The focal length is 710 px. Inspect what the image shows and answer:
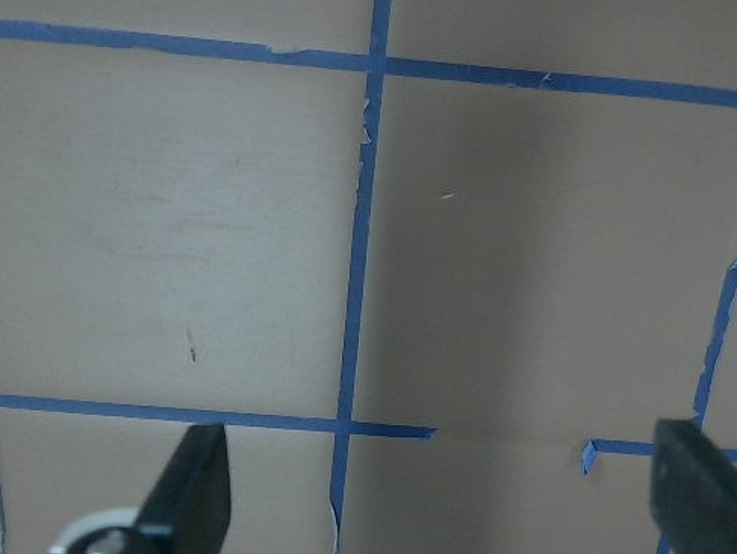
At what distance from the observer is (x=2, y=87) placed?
1.367 ft

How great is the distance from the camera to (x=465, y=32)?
1.326 feet

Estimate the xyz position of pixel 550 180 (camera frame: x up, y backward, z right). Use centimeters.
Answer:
(5.9, -42.9, 11.1)

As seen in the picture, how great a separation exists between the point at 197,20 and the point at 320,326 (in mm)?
198

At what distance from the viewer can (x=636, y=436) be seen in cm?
48.2

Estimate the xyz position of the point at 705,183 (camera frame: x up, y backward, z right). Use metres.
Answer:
(0.057, -0.429, 0.207)

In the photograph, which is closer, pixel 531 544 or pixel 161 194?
pixel 161 194

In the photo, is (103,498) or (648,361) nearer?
(648,361)

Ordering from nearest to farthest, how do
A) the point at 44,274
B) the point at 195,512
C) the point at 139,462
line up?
1. the point at 195,512
2. the point at 44,274
3. the point at 139,462

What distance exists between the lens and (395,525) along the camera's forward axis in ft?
1.657

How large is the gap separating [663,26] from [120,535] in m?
0.405

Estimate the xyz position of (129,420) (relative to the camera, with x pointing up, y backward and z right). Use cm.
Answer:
(-9.6, -48.1, -16.0)

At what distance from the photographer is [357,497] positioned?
19.61 inches

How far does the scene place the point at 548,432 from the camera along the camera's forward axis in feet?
1.580

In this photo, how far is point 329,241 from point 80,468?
0.237 m

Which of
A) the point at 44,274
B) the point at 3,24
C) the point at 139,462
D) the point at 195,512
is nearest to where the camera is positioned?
the point at 195,512

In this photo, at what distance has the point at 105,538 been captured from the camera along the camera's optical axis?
0.331ft

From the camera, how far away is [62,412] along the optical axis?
0.480 m

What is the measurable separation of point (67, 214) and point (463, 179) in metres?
0.244

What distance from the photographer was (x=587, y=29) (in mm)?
403

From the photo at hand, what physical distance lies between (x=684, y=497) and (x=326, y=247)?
0.332 metres

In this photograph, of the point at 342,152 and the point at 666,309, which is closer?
the point at 342,152

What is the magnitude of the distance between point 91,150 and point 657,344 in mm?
377
